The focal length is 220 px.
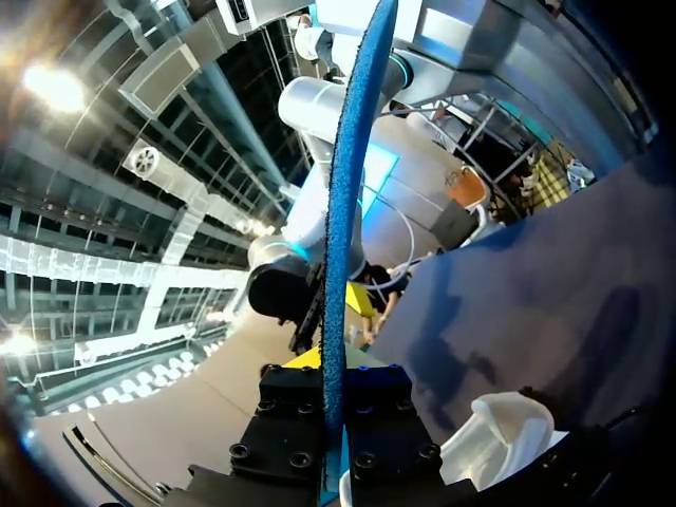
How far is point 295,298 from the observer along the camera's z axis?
0.975ft

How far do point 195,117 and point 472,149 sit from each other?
5225mm

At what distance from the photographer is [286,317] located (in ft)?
0.98

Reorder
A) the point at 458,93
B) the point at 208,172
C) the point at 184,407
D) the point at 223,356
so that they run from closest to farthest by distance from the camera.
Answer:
the point at 458,93 < the point at 184,407 < the point at 223,356 < the point at 208,172

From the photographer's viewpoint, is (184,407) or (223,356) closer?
(184,407)

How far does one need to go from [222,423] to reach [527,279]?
2481mm

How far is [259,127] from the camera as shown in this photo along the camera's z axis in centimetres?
492.2

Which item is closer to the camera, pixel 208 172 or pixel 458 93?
pixel 458 93

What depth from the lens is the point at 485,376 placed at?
0.786 ft

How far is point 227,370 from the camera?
209.7 centimetres

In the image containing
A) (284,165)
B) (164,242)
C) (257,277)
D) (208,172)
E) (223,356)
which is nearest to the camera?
(257,277)

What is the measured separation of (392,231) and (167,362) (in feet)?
22.02

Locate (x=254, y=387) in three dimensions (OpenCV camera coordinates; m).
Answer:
(-0.927, 1.450, 2.105)

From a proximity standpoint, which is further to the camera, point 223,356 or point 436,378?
point 223,356

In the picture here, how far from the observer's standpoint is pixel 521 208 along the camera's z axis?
1417 mm

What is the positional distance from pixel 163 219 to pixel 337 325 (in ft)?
18.56

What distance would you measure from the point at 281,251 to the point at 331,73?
27.668 feet

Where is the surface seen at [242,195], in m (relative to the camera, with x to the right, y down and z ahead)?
(-2.800, -1.877, 6.092)

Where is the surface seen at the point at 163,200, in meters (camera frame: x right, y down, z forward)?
(-3.819, -1.294, 3.725)

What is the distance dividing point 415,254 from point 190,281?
213.22 inches

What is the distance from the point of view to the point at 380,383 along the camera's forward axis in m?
0.07

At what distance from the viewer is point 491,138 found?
160.4 centimetres

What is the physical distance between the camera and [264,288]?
0.901 feet
